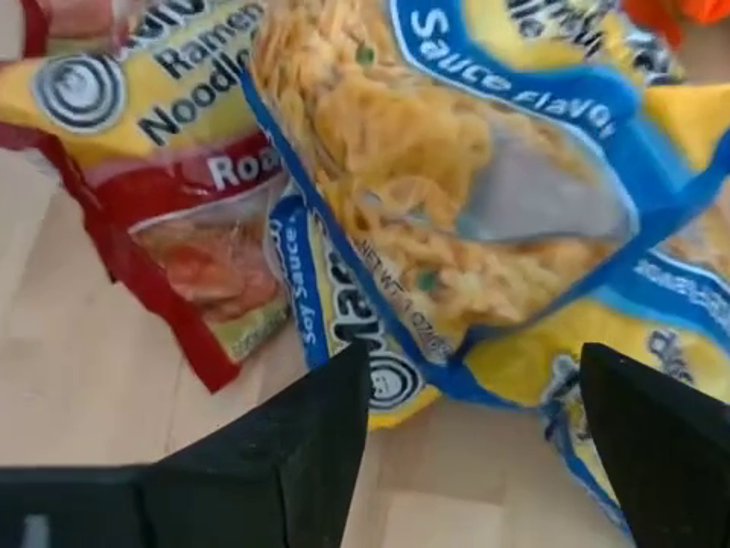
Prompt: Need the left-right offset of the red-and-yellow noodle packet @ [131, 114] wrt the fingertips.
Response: Left: 9.1 cm

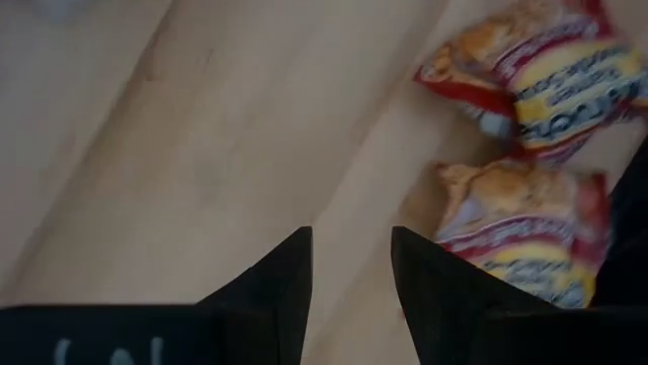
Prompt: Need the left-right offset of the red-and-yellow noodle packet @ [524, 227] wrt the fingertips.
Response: Right: 11.4 cm

